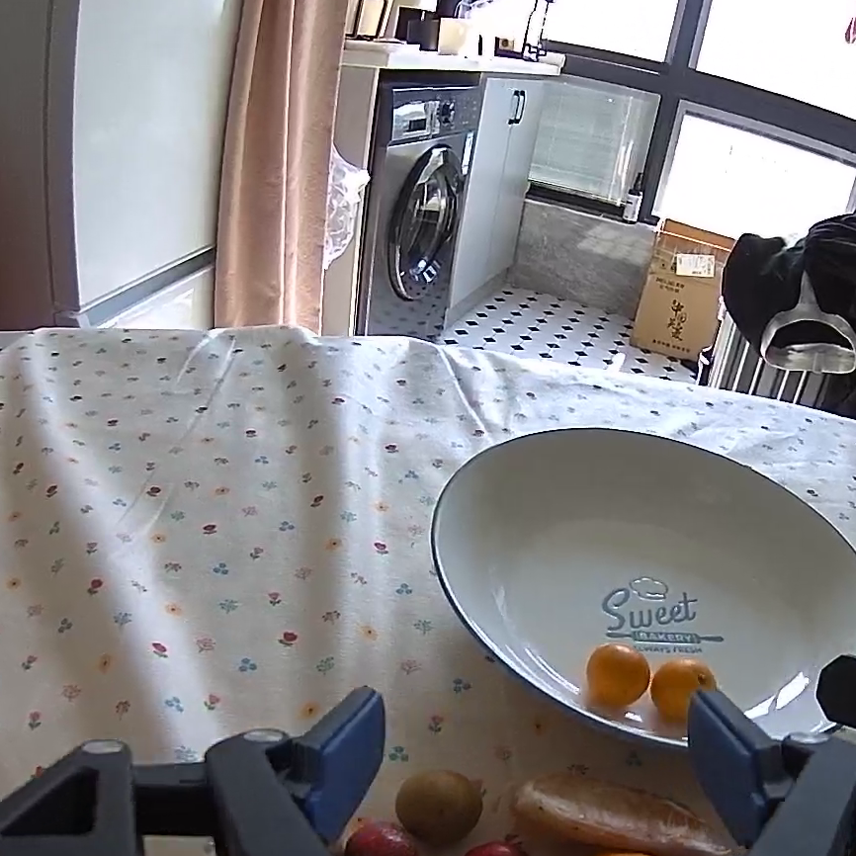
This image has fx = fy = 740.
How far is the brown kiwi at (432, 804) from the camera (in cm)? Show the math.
True size: about 2.8 cm
Endpoints: (398, 790), (477, 824)
Size in the image = sqrt((477 - 398)^2 + (824 - 790)^2) = 86 px
Depth = focal length * true size / size in the image = 740 * 2.8 / 86 = 24.1 cm
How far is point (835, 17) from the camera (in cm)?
204.2
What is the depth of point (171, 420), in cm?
39.5
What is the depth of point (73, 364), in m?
0.430
